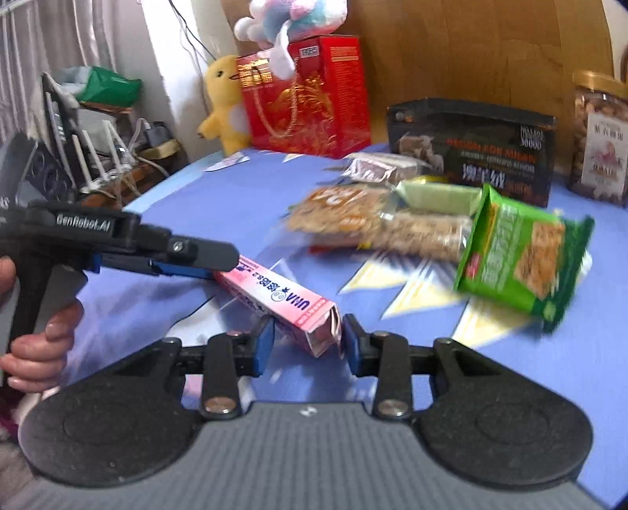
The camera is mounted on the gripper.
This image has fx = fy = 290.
In this photo, of the pink box located at 283,300 and the black box located at 471,149, the more distant one is the black box.
Measured in 3D, the distance from the black box located at 471,149 to the pink box located at 283,300 is 25 centimeters.
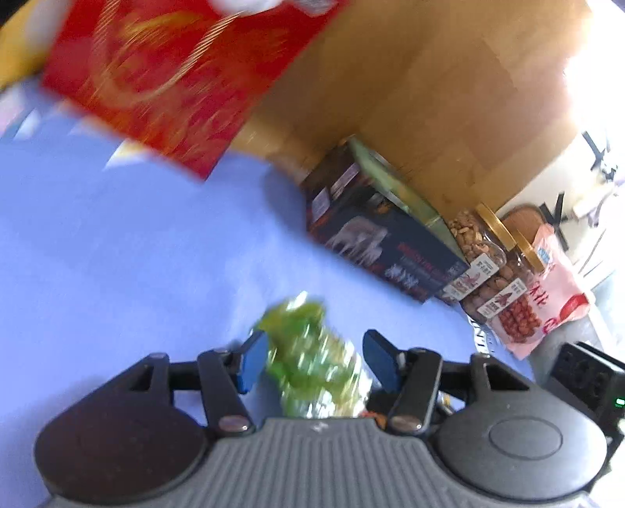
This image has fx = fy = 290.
In this photo, of the wooden board located at 430,78 and the green snack packet located at 309,352, the more distant one is the wooden board.
Measured in 3D, the distance from the wooden board located at 430,78 to the point at 491,281 is 33 centimeters.
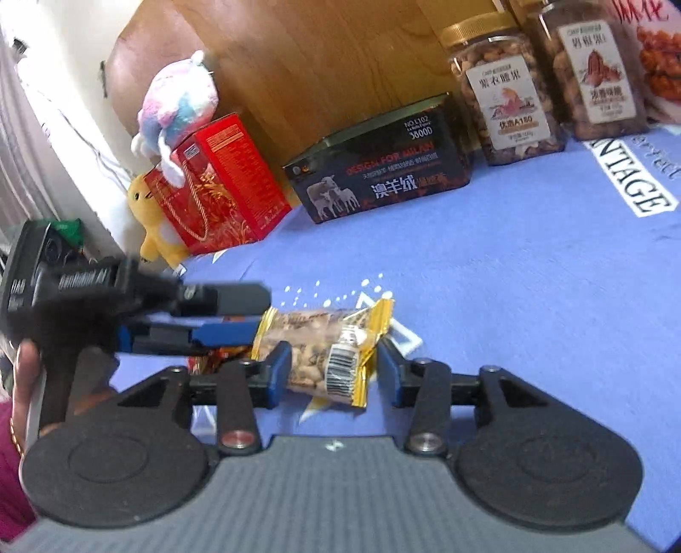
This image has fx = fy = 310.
In this photo, of the red gift box located at 217,182 and the point at 468,413, the more distant one is the red gift box located at 217,182.
Measured in 3D, the distance from the plush toy located at 178,101 to the red gift box located at 217,182 is 14 centimeters.
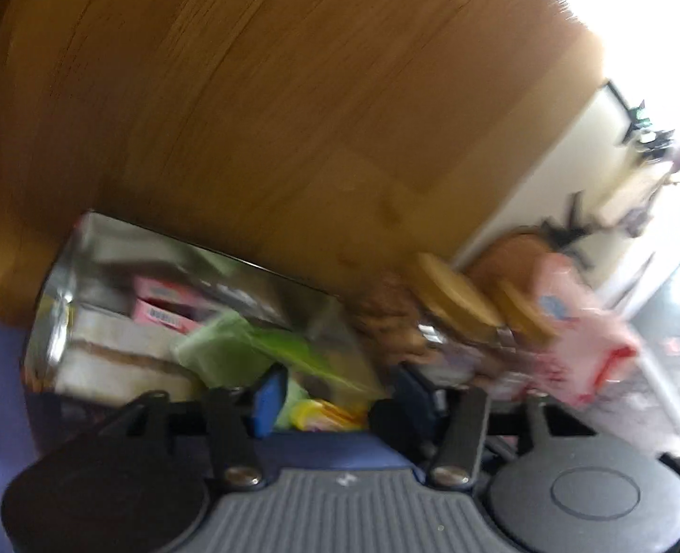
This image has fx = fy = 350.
In this photo, of the point at 509,81 and the pink bag located at 582,337, the more distant one is the pink bag located at 582,337.
Measured in 3D, the distance from the point at 170,257 to the point at 218,486 is 18 centimeters.
